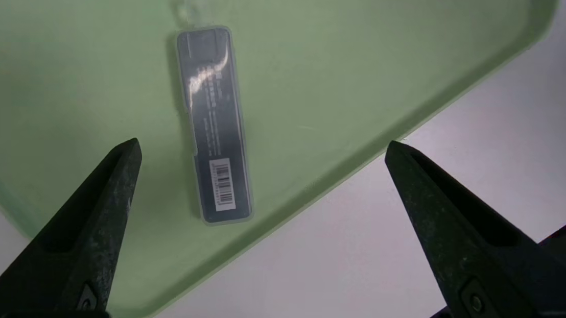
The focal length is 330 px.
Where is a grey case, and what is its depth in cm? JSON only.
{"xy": [215, 124], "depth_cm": 20.8}
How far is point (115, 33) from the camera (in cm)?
21.1
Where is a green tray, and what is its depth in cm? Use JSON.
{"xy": [41, 78], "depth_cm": 21.3}
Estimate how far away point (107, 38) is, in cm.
21.1
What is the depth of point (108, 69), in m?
0.214
